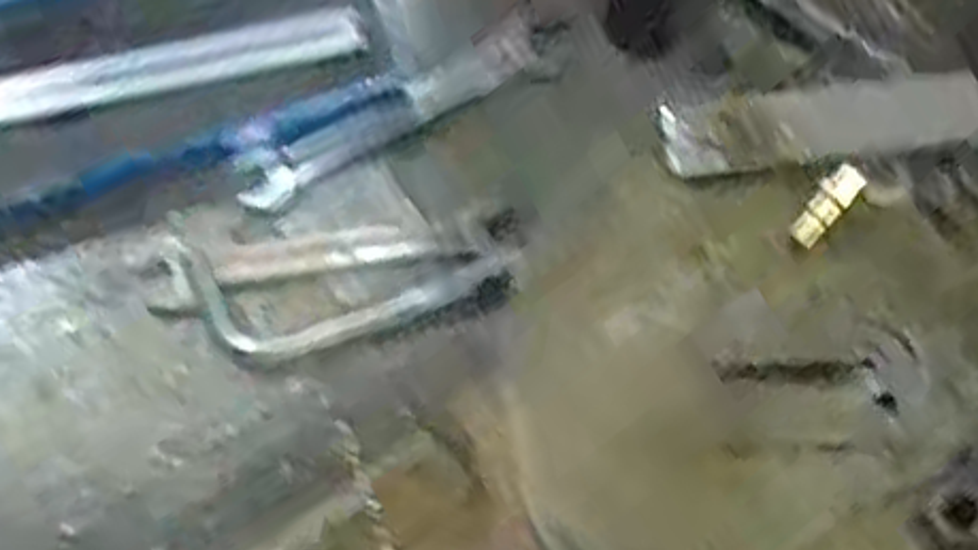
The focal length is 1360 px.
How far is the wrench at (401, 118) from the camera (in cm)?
53.7
